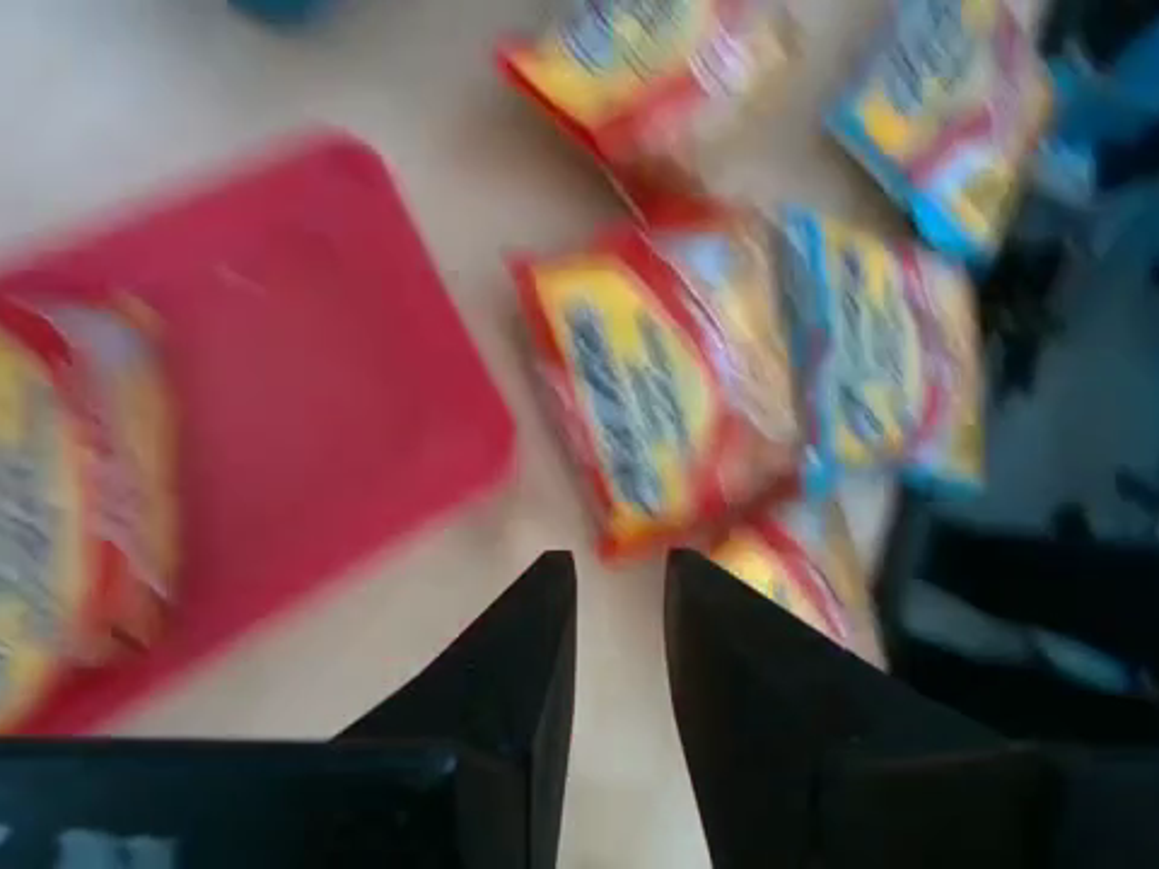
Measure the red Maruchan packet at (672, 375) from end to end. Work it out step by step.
Real span ≈ 13.0 cm
Edge pixels: (636, 228), (710, 525)
Span in pixels = sqrt((710 - 636)^2 + (525 - 228)^2) = 306 px
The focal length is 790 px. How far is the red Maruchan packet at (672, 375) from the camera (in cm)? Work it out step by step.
Distance from the camera = focal length * real span / span in pixels = 790 * 13.0 / 306 = 33.6 cm
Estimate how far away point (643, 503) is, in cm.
32.5
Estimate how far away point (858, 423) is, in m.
0.364
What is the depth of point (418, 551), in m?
0.319
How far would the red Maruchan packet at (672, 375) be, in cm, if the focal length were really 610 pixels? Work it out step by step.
Distance from the camera = focal length * real span / span in pixels = 610 * 13.0 / 306 = 25.9 cm
